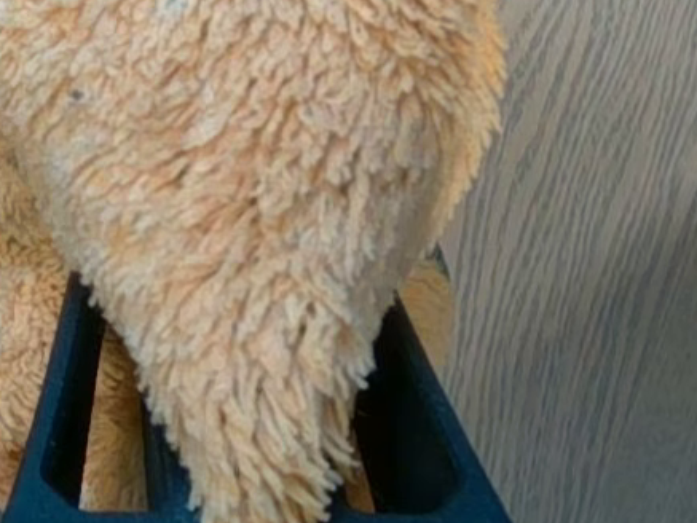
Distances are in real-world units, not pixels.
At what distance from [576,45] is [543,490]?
0.217 m

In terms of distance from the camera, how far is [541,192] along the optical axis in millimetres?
444

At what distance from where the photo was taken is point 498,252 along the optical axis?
456 mm

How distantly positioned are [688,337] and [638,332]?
0.022m

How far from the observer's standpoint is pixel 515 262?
1.505 feet

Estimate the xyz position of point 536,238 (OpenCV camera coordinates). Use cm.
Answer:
(7.5, -1.0, 45.5)

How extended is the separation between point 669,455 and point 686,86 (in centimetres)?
17.9

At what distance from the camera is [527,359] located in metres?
0.484

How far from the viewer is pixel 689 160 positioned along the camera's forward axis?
44.6 cm

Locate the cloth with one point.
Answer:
[224,51]

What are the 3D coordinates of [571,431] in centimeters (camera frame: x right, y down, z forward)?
(9.8, 7.8, 50.5)

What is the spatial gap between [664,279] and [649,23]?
4.46 inches

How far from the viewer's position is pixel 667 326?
0.482 metres

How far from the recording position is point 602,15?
1.352 feet

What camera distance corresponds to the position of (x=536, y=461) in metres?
0.511
